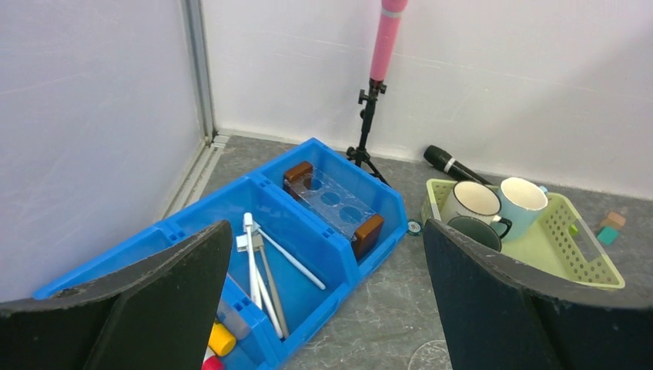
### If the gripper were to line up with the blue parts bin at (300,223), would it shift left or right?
left

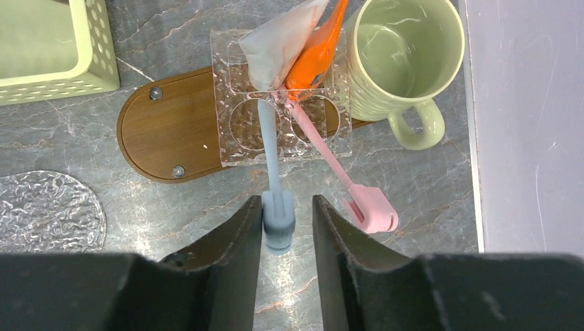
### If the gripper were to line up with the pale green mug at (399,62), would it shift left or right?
right

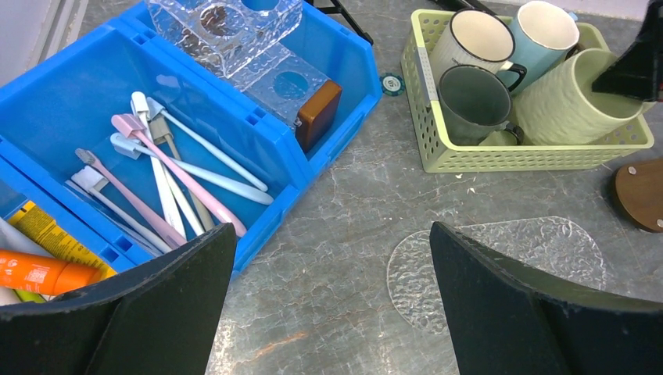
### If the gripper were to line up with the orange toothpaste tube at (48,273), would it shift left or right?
left

